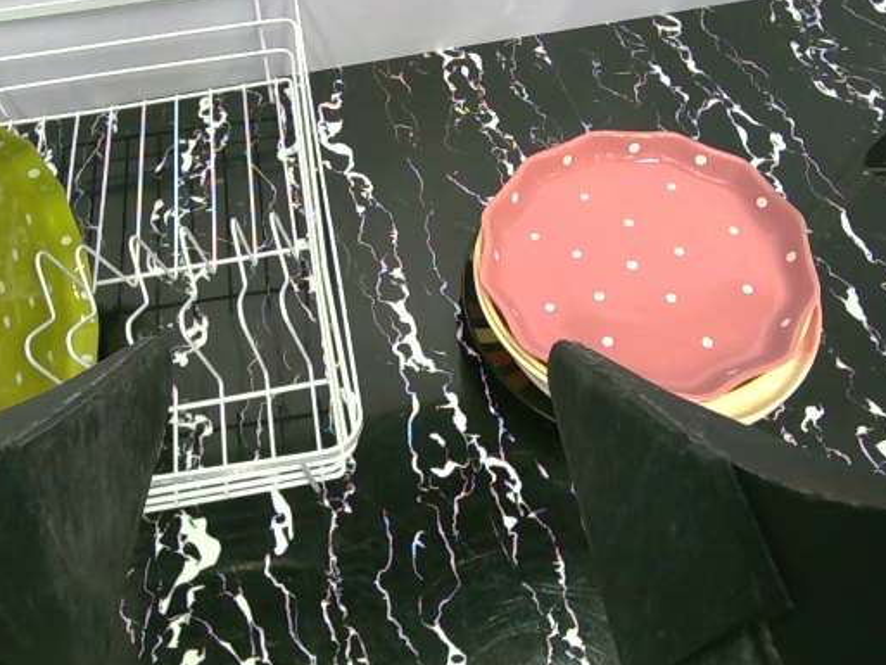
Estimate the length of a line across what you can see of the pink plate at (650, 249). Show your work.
True size ≈ 20.1 cm
Edges: (483, 214), (816, 301)
Size in pixels = √((816 - 483)² + (301 - 214)²) = 344 px
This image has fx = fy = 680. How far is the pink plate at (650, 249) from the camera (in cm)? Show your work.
Distance = focal length · true size / size in pixels = 680 · 20.1 / 344 = 39.7 cm
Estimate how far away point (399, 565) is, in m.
0.40
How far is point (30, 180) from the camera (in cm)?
43.7
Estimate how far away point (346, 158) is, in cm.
58.1
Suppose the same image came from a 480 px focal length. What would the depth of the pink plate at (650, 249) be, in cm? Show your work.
Distance = focal length · true size / size in pixels = 480 · 20.1 / 344 = 28.0 cm
